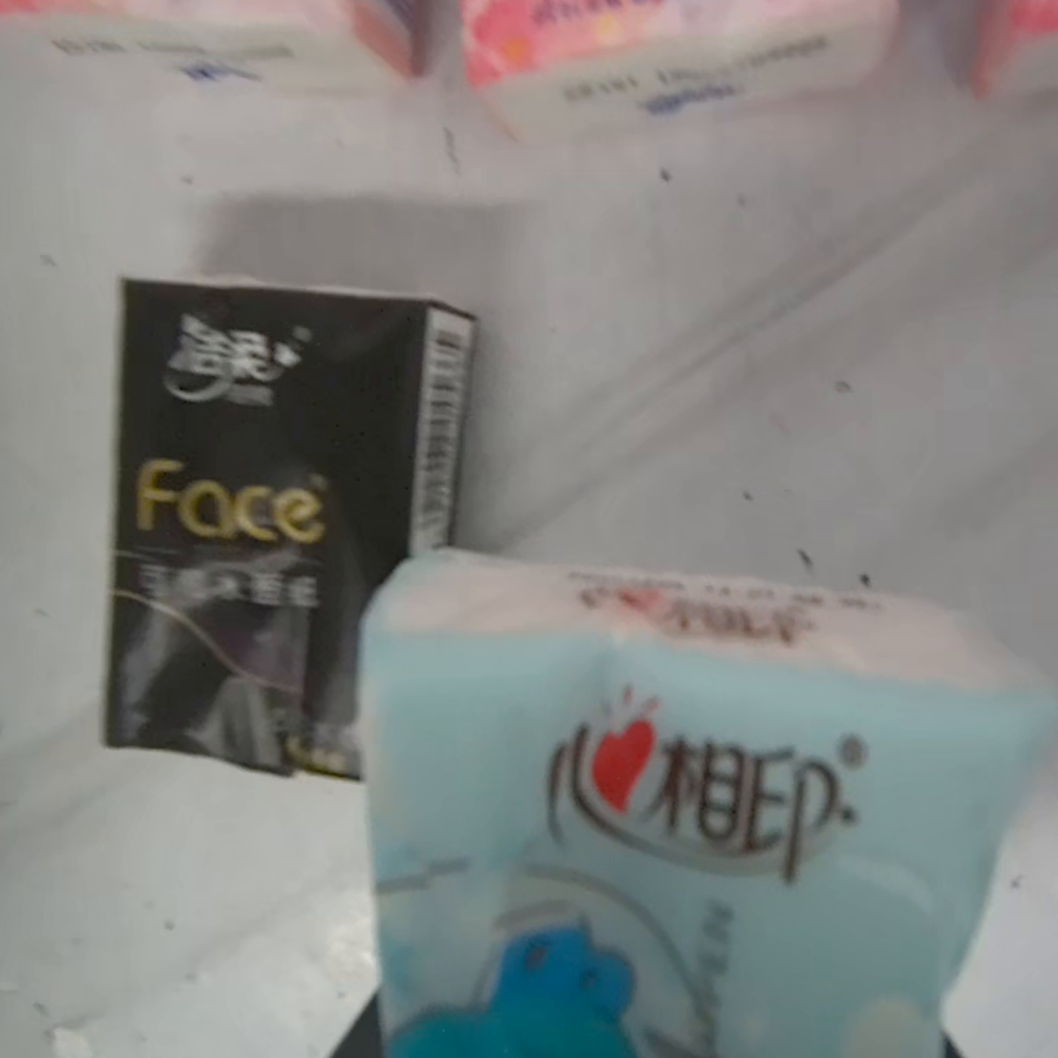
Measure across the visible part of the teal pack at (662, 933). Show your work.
Real span ~ 4.0 cm
Edges: (379, 933), (973, 933)
Apparent span = 973 - 379 = 594 px
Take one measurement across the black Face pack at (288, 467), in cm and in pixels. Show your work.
Real span ~ 6.2 cm
Edges: (268, 770), (301, 291)
Apparent span = sqrt((301 - 268)**2 + (770 - 291)**2) = 480 px
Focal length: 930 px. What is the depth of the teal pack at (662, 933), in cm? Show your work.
Distance from the camera = focal length * real span / apparent span = 930 * 4.0 / 594 = 6.3 cm
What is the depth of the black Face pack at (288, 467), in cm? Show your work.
Distance from the camera = focal length * real span / apparent span = 930 * 6.2 / 480 = 12.0 cm
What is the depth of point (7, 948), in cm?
16.4
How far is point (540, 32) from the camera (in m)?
0.11
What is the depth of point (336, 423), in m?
0.12
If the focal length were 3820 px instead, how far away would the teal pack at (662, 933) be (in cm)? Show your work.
Distance from the camera = focal length * real span / apparent span = 3820 * 4.0 / 594 = 25.7 cm
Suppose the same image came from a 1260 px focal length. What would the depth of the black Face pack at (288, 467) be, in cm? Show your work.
Distance from the camera = focal length * real span / apparent span = 1260 * 6.2 / 480 = 16.3 cm
